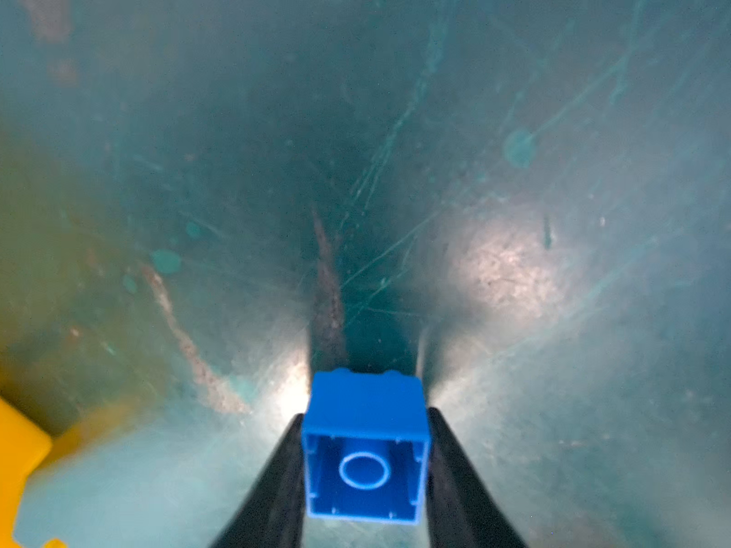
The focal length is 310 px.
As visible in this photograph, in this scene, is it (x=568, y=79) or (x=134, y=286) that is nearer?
(x=568, y=79)

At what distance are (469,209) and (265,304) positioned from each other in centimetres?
6.3

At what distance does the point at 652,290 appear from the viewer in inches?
3.43

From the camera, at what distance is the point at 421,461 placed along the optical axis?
3.21 inches

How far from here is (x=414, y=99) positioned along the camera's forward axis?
0.227 ft

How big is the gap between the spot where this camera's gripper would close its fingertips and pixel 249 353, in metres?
0.039

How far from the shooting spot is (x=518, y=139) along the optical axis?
7.2 cm

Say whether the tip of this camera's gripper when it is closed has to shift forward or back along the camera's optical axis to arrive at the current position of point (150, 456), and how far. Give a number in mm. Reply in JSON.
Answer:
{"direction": "forward", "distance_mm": 23}

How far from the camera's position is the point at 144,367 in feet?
0.339

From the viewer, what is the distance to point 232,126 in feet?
0.237

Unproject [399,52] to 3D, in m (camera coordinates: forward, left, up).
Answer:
(0.065, -0.007, 0.046)

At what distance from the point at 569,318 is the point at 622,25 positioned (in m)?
0.067

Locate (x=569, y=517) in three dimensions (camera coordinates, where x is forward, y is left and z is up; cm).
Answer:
(12.6, -7.8, -8.7)

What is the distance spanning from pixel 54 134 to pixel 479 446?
0.154 metres

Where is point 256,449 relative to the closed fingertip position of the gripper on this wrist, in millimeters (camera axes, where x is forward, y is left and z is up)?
(20, 36, -16)

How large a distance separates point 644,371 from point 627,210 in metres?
0.050

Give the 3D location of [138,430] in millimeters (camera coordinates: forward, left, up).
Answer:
(115, 84, -54)

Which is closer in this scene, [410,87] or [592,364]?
[410,87]

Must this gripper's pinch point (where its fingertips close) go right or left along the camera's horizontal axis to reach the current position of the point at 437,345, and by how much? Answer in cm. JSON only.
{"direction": "right", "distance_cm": 2.6}

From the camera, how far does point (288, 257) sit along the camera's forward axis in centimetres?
8.6

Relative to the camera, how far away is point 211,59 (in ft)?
0.218

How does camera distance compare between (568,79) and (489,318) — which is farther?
(489,318)

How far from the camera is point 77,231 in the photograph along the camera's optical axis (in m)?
0.084

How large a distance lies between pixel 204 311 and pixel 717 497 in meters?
0.188

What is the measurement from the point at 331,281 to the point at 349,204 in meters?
0.022
